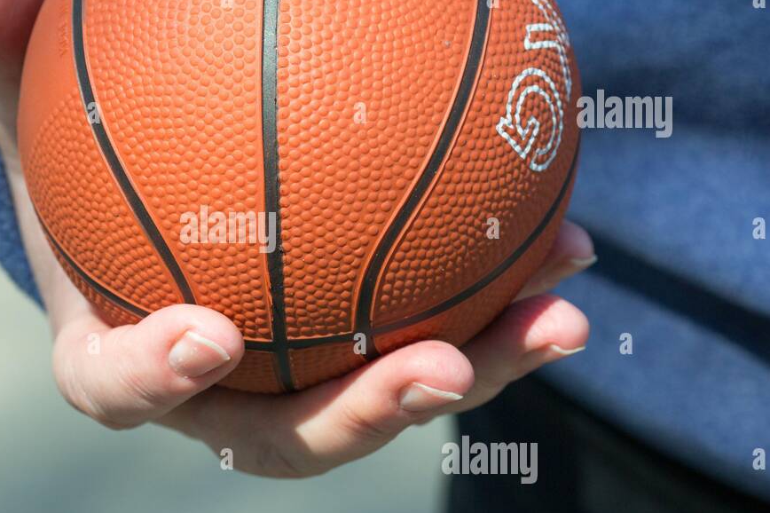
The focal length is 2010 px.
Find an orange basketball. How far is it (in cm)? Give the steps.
Position in the image: (301, 107)
Edge pixels: (28, 47), (573, 162)
Apparent span = sqrt((573 - 28)**2 + (162 - 47)**2) = 557 px
Real span ~ 12.9 cm
Distance = focal length * real span / apparent span = 2010 * 12.9 / 557 = 46.6 cm
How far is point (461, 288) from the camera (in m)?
0.48
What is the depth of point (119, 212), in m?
0.47
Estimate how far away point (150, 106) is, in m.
0.46
